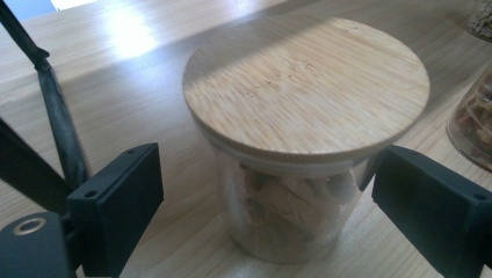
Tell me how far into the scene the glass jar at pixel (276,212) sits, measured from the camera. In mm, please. About 77 mm.
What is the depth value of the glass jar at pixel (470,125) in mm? About 144 mm.
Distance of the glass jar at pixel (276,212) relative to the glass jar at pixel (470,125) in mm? About 140 mm.
